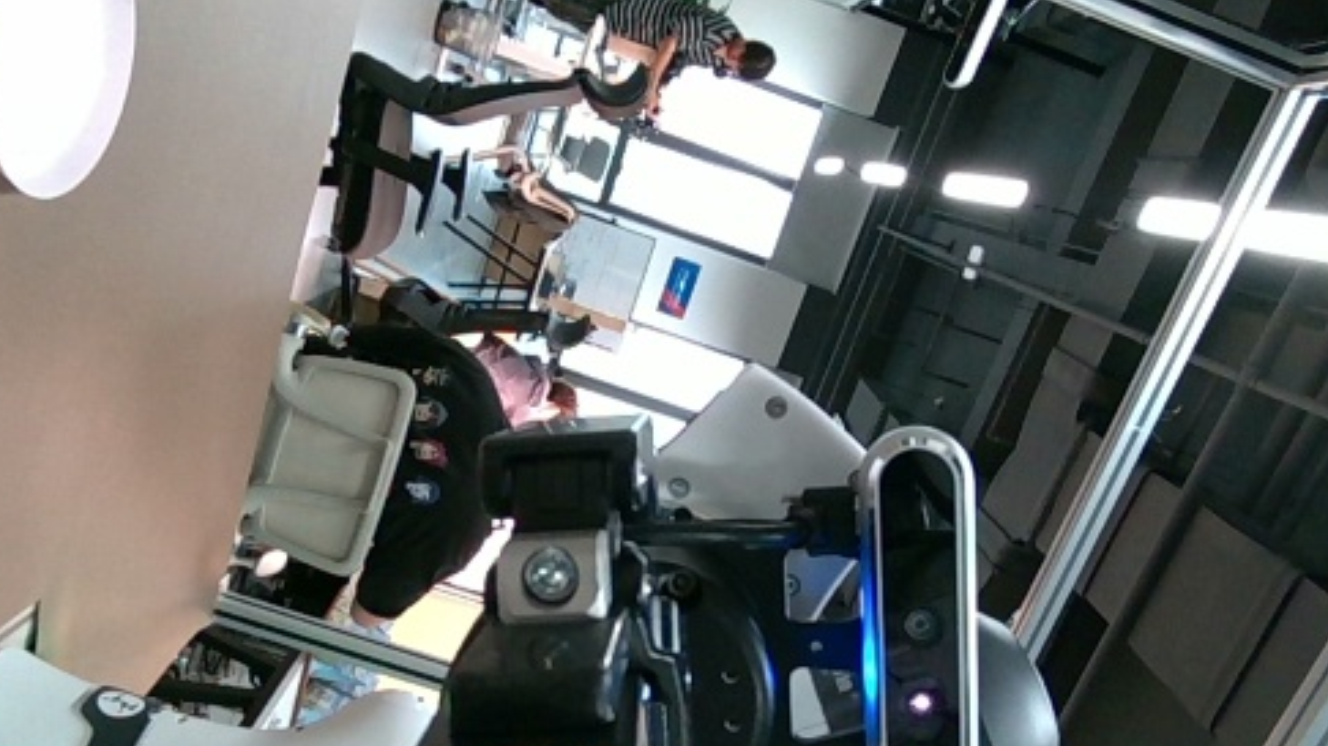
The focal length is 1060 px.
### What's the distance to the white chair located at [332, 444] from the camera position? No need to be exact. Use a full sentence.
Measured from the camera, the white chair located at [332, 444] is 1982 millimeters away.

